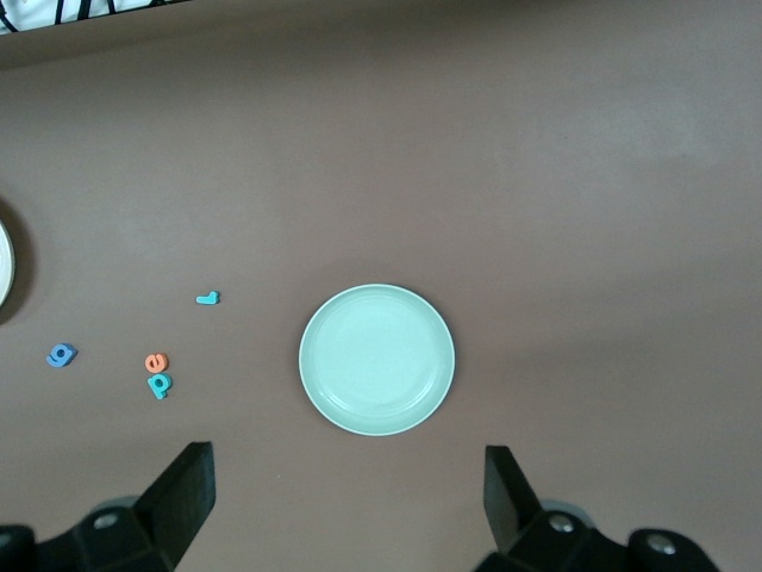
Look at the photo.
does the round mint-green plastic plate at pixel (376, 352) fall within 1000 mm of gripper tips
Return a boolean.
Answer: true
